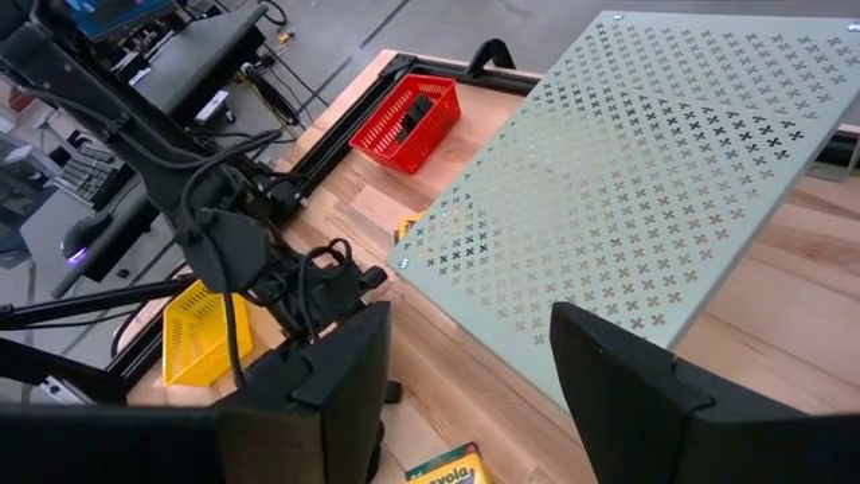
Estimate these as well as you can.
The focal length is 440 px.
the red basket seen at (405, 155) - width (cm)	16
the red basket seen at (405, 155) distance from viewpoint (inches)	24
